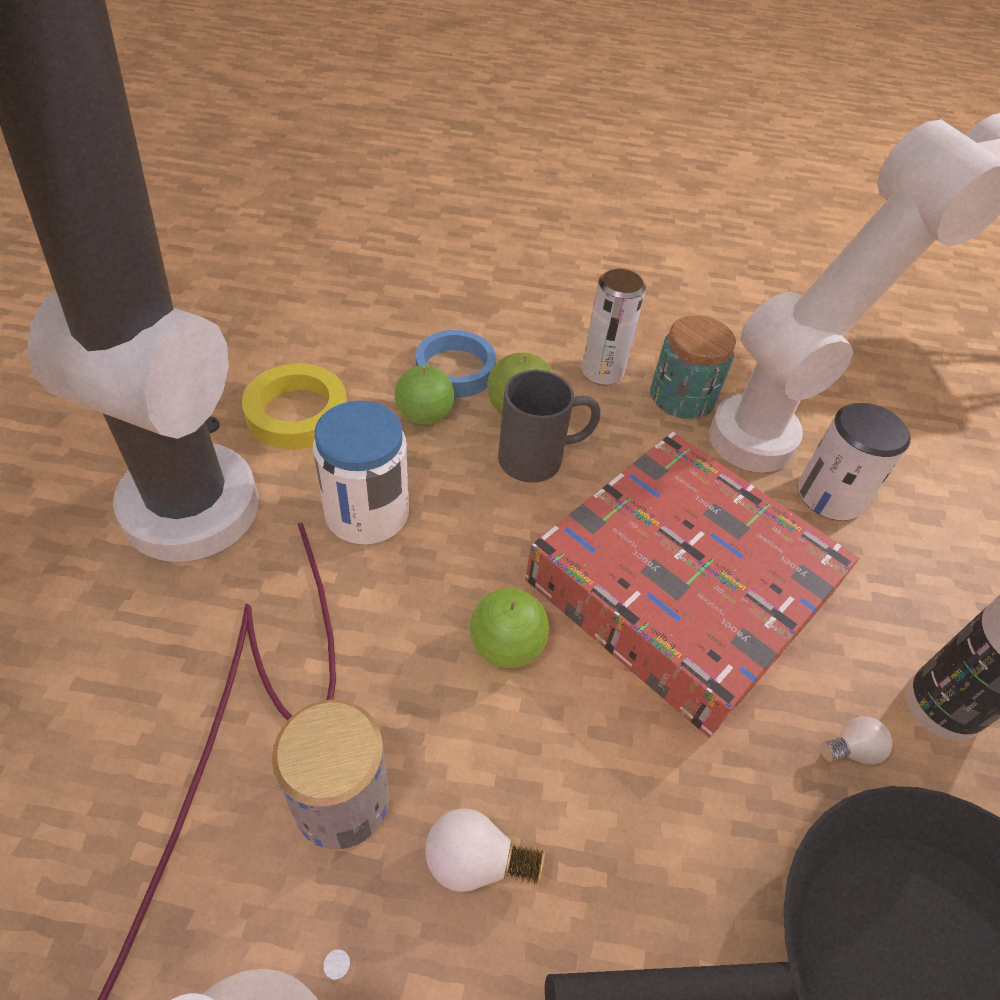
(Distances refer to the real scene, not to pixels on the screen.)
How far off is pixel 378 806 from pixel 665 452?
439mm

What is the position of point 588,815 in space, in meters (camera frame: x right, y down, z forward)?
(0.071, 0.251, 0.611)

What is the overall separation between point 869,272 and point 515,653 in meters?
0.47

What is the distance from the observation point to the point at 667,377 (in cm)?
87.3

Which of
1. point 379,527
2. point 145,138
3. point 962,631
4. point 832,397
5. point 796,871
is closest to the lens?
point 796,871

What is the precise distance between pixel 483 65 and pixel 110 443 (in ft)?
3.63

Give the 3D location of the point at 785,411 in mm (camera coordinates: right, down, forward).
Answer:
(302, -94, 812)

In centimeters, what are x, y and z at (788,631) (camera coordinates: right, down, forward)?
(24.9, 11.3, 66.2)

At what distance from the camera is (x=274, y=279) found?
3.356 feet

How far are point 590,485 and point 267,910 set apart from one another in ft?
1.62

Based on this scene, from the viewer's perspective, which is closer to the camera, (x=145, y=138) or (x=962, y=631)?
(x=962, y=631)

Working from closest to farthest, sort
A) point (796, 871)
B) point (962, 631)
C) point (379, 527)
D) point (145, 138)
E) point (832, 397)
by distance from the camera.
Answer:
1. point (796, 871)
2. point (962, 631)
3. point (379, 527)
4. point (832, 397)
5. point (145, 138)

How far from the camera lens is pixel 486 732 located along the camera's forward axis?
648mm

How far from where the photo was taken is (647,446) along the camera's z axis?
2.867ft

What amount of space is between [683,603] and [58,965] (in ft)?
1.76

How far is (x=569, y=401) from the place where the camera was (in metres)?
0.79

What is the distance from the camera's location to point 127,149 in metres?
0.50

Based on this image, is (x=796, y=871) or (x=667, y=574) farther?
(x=667, y=574)

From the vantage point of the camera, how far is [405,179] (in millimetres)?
1208

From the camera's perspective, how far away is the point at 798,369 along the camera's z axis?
2.426ft

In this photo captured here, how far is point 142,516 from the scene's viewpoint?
0.72 meters

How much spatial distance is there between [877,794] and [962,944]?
11.5cm
